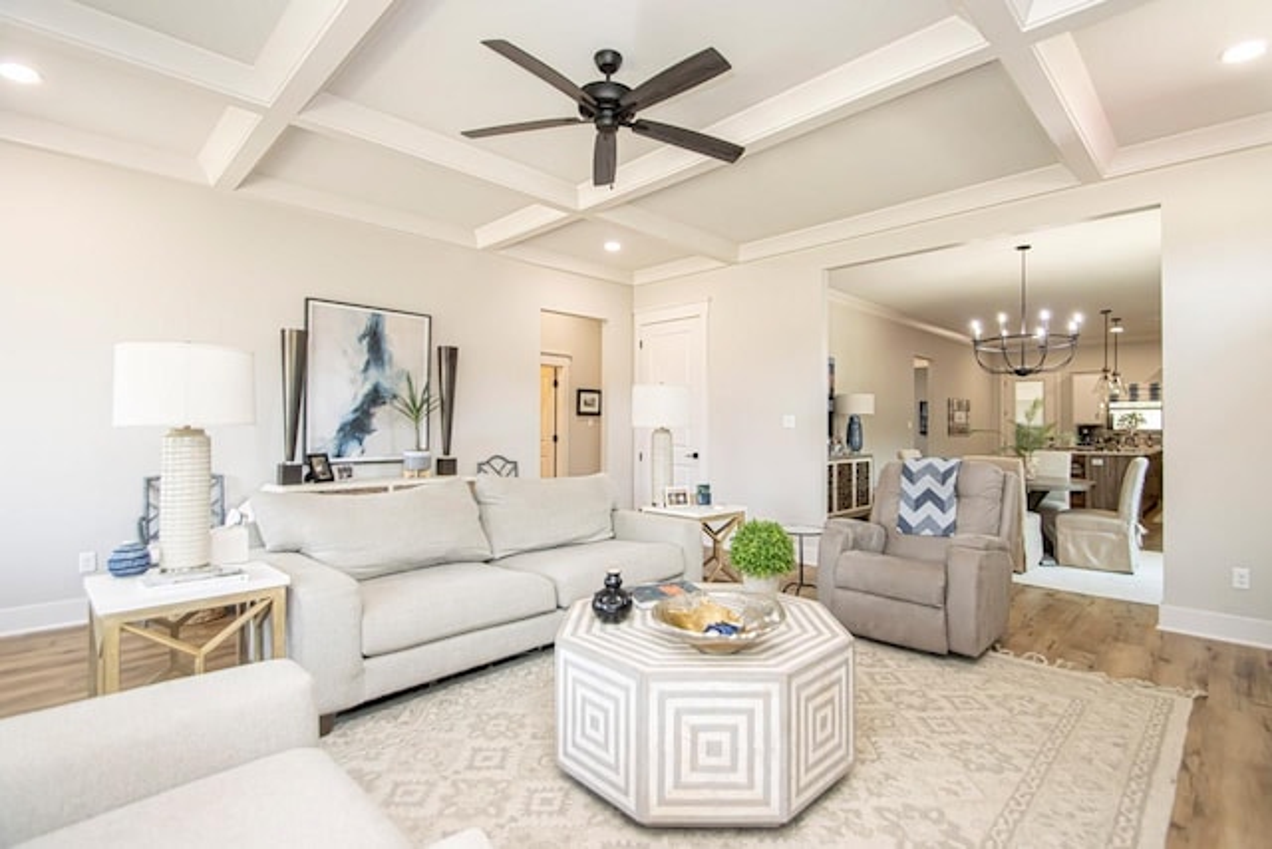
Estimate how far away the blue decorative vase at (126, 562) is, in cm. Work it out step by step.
Endpoints: (106, 561), (151, 561)
Actual span ≈ 15.4 cm
Apparent span = 151 - 106 = 45 px
Focal length ≈ 630 px
Depth = focal length * actual span / apparent span = 630 * 15.4 / 45 = 215.6 cm
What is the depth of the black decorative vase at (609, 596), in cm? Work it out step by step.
Endpoints: (612, 569), (612, 623)
Actual span ≈ 19.0 cm
Apparent span = 623 - 569 = 54 px
Depth = focal length * actual span / apparent span = 630 * 19.0 / 54 = 221.7 cm
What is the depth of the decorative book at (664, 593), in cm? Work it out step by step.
Endpoints: (632, 599), (696, 585)
Actual span ≈ 25.5 cm
Apparent span = sqrt((696 - 632)^2 + (599 - 585)^2) = 66 px
Depth = focal length * actual span / apparent span = 630 * 25.5 / 66 = 243.4 cm
